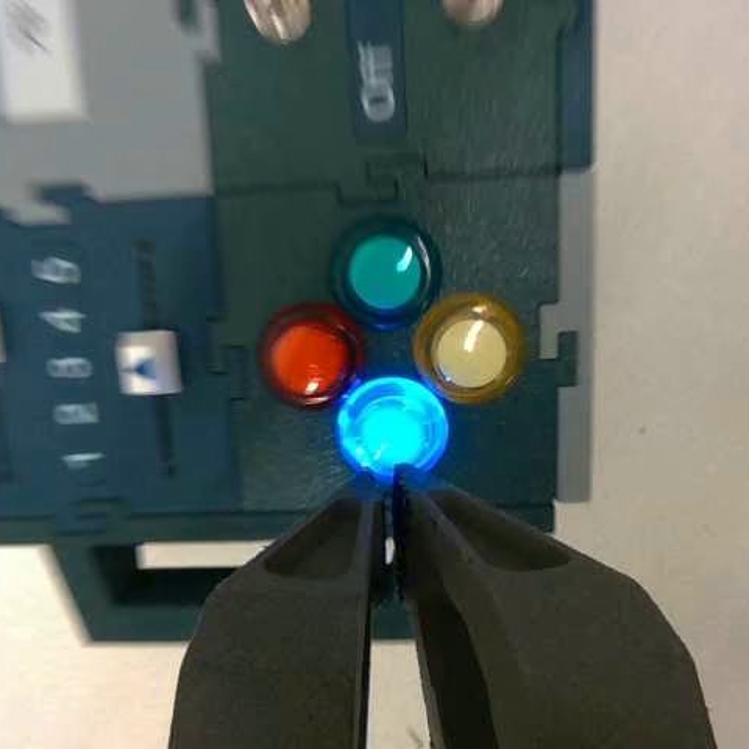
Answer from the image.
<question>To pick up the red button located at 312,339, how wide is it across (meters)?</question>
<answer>About 0.029 meters.</answer>
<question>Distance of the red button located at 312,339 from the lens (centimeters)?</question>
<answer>Maybe 19.3 centimeters.</answer>
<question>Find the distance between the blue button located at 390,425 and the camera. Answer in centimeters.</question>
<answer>Close to 19.7 centimeters.</answer>
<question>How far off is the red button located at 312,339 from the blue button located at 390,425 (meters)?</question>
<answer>0.034 meters</answer>
